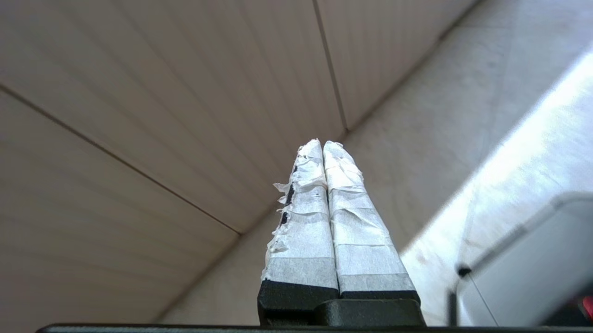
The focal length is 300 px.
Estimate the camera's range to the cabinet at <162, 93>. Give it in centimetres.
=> 43.2cm.
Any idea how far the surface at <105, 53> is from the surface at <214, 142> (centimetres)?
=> 23.4cm.
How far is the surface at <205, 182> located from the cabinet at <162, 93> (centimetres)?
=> 22.4cm.
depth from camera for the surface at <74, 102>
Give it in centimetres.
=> 36.2cm.
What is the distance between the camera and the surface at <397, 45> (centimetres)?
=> 79.8cm.
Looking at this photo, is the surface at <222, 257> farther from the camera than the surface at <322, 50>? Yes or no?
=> Yes.
